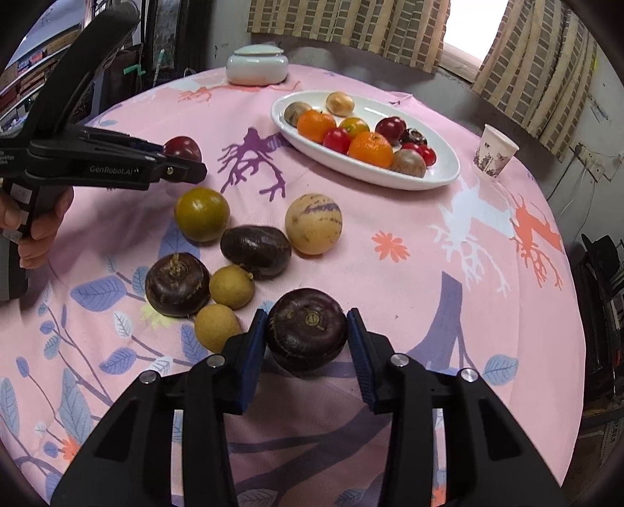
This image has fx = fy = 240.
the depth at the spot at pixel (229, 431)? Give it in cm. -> 9.8 cm
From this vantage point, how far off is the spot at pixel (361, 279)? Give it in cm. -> 16.5 cm
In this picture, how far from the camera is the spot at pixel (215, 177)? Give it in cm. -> 20.9 cm
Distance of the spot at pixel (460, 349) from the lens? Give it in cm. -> 13.9 cm
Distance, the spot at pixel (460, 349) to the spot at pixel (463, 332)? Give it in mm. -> 14 mm
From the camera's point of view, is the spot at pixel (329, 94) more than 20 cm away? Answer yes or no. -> Yes
